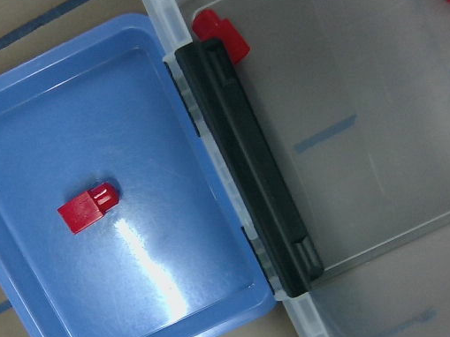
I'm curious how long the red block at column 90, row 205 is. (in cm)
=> About 5.9 centimeters, I think.
